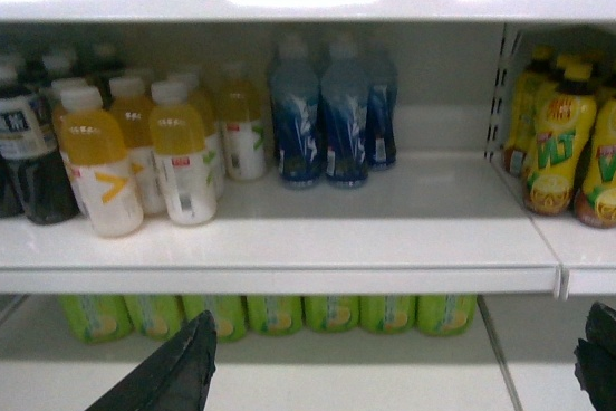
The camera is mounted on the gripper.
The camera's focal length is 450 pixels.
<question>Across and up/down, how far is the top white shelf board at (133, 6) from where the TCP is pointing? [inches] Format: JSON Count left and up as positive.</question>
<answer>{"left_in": 7.9, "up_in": 1.6}</answer>
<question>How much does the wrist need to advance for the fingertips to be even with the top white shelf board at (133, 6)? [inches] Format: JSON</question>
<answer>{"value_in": 13.1}</answer>
